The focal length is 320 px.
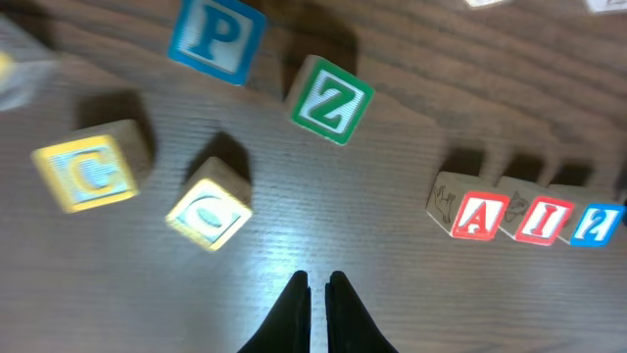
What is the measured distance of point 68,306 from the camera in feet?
0.621

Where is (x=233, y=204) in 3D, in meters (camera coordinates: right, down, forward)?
(-0.039, 0.013, 0.150)

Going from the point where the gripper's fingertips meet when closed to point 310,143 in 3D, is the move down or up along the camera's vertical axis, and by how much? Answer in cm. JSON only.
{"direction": "up", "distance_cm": 5.2}

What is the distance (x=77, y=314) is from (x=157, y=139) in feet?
0.410

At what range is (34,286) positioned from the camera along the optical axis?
0.593ft

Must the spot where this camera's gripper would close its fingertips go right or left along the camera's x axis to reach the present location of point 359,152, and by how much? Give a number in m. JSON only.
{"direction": "right", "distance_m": 0.026}

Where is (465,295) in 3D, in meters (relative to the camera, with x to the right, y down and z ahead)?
(0.116, 0.092, 0.244)

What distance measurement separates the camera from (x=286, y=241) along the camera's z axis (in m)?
0.198

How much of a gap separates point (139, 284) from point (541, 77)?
271 millimetres

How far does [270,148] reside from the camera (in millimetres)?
175

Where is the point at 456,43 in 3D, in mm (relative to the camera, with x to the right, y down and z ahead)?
(75, -72, 170)

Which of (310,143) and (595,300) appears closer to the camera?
(310,143)

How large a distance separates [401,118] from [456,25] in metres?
0.055

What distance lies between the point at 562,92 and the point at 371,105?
0.122m

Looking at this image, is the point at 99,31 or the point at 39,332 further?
the point at 39,332

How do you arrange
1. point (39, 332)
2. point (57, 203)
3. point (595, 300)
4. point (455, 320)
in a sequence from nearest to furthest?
point (57, 203) → point (39, 332) → point (455, 320) → point (595, 300)

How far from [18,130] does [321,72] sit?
0.482 ft

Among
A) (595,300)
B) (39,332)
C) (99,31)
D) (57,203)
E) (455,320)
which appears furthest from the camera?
(595,300)

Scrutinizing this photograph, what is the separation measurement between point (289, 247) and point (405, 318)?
113 millimetres

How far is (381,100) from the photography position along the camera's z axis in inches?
6.89

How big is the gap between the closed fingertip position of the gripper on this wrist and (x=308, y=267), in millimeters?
116

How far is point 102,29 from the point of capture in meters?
0.141

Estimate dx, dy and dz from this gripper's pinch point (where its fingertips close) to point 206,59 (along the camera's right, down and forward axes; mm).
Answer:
(-42, -80, 30)

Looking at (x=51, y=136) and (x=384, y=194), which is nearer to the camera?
(x=51, y=136)

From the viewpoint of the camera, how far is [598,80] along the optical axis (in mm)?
193

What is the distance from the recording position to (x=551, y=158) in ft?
0.687

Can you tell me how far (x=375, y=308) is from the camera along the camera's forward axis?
23.3 cm
